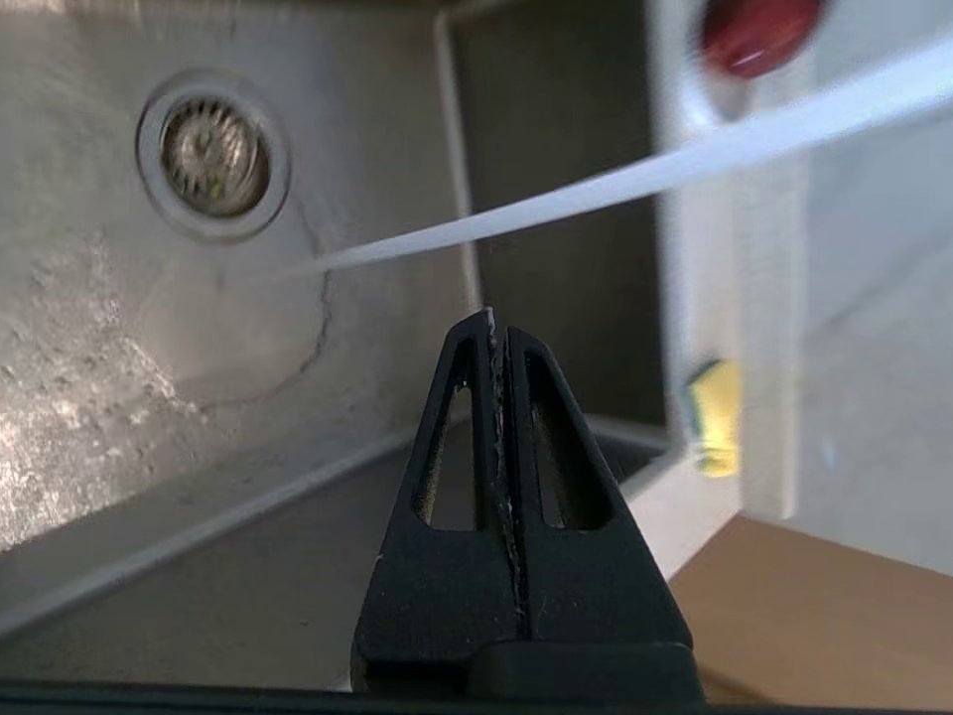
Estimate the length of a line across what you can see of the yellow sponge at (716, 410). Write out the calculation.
True size: about 9.8 cm
Edges: (714, 362), (720, 476)
Apparent size = sqrt((720 - 714)^2 + (476 - 362)^2) = 114 px
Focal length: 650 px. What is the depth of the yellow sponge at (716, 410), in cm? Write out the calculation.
Depth = focal length * true size / apparent size = 650 * 9.8 / 114 = 55.9 cm
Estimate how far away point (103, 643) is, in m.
0.410
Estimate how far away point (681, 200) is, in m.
0.498
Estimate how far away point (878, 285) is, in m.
0.511
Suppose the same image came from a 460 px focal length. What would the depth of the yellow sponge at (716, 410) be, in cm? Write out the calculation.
Depth = focal length * true size / apparent size = 460 * 9.8 / 114 = 39.5 cm
